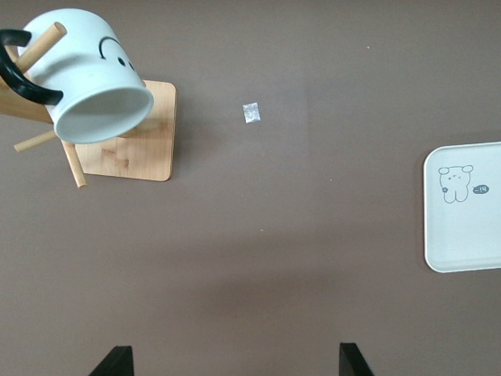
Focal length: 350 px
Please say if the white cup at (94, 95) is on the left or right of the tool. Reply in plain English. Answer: Relative to the gripper, the white cup is on the left.
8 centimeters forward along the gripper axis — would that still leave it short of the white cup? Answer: Yes
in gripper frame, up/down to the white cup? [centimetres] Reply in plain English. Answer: In the wrist camera image, the vertical offset of the white cup from the gripper's pointing line is 15.5 centimeters up.
